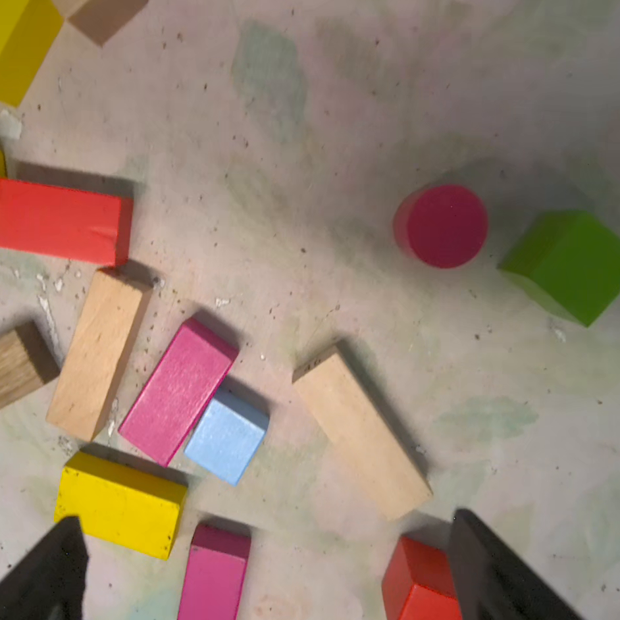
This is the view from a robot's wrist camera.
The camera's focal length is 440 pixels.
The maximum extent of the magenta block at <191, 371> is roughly 0.062 m.
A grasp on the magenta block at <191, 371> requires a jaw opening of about 0.028 m.
